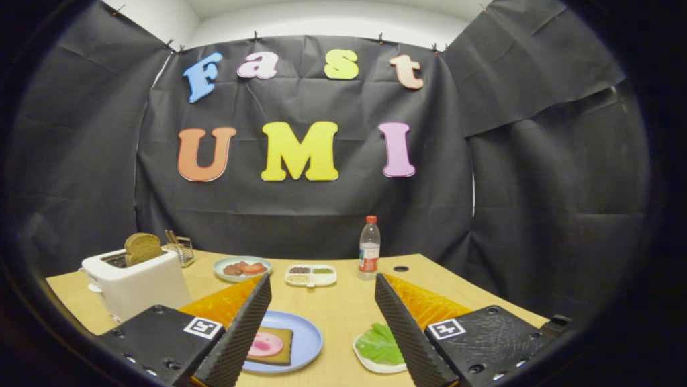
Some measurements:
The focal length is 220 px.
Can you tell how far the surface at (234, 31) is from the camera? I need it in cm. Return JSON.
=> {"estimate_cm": 89.9}
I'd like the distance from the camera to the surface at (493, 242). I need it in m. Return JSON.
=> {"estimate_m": 0.817}
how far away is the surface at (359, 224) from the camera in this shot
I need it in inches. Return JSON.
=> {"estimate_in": 38.9}
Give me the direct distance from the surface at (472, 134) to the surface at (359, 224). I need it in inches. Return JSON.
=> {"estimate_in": 30.7}
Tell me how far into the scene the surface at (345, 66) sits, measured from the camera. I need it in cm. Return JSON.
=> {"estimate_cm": 98.1}
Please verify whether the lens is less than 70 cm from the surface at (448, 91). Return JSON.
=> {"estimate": false}
